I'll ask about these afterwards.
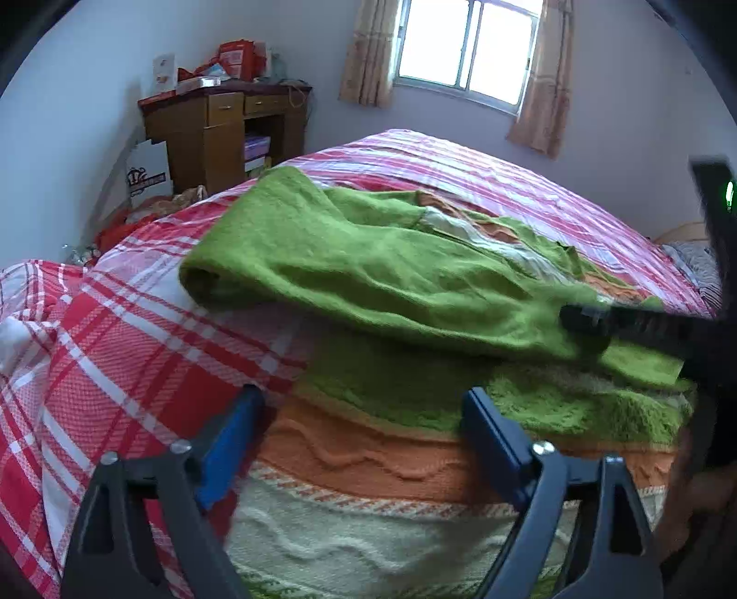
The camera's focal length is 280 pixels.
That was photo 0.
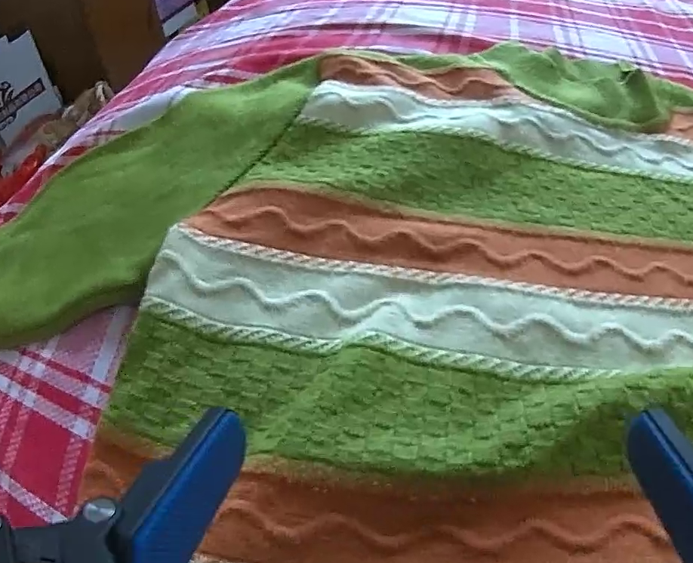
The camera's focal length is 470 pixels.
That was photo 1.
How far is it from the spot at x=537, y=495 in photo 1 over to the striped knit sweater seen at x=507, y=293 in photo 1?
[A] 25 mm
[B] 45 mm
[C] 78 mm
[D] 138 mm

C

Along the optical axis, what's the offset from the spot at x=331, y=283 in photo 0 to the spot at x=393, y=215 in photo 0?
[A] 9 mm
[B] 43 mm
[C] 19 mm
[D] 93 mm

D

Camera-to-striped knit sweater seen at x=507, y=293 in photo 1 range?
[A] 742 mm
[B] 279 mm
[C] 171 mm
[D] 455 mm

C

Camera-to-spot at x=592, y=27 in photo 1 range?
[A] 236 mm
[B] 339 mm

B

